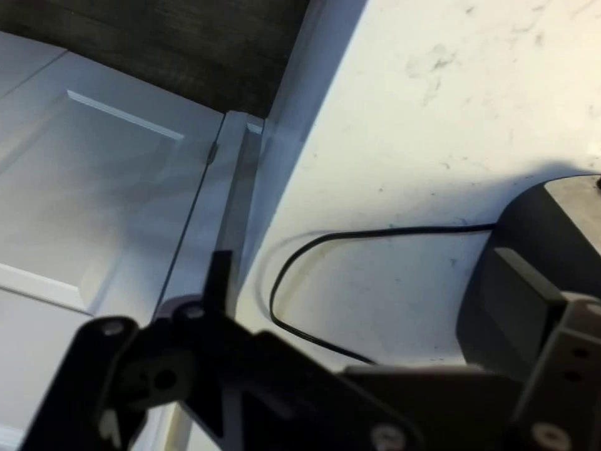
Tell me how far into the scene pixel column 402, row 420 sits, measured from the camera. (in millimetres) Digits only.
73
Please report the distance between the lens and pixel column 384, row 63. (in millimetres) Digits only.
378
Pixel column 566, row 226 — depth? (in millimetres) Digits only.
377
